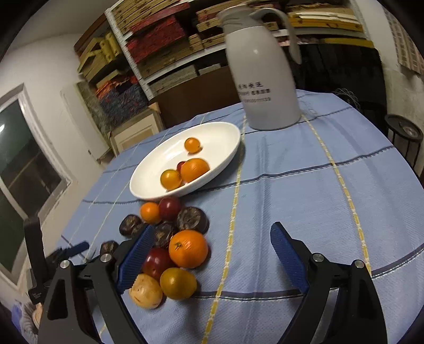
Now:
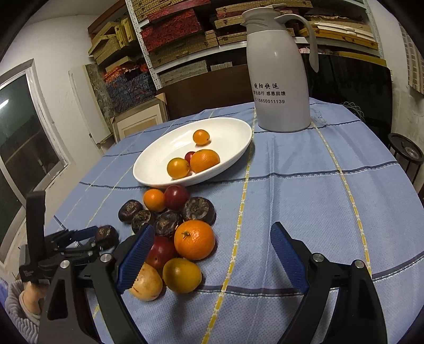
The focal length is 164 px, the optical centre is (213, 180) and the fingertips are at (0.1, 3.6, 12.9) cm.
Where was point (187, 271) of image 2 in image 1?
[183, 279]
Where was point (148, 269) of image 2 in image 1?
[147, 279]
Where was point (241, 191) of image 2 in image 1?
[233, 196]
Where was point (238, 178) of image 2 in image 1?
[229, 183]
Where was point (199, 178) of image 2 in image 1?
[191, 187]
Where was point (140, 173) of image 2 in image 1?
[136, 188]
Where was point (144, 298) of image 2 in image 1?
[146, 306]
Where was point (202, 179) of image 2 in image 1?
[194, 188]
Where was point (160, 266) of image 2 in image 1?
[157, 276]
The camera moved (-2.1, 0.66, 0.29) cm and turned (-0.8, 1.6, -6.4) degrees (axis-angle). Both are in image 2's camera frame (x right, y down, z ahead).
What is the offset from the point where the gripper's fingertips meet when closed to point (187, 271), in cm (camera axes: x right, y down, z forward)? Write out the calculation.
Same point in image 1: (183, 279)
Lens distortion: too large to triangulate
Depth ≈ 12.9 cm
Right of the camera ≈ -2.3 cm
Down from the camera ≈ 8.2 cm
From the fingertips = (right, down, depth) − fingertips = (-2.3, 8.2, 12.9) − (0.1, 3.6, 12.9) = (-2.4, 4.6, 0.0) cm
Would the fingertips close on that exact spot? no
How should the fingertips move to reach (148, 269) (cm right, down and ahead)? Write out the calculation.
Same point in image 1: (147, 279)
Lens distortion: too large to triangulate
Depth ≈ 14.0 cm
Right of the camera ≈ -6.6 cm
Down from the camera ≈ 9.1 cm
From the fingertips = (right, down, depth) − fingertips = (-6.6, 9.1, 14.0) − (0.1, 3.6, 12.9) = (-6.7, 5.5, 1.1) cm
Would the fingertips close on that exact spot? no
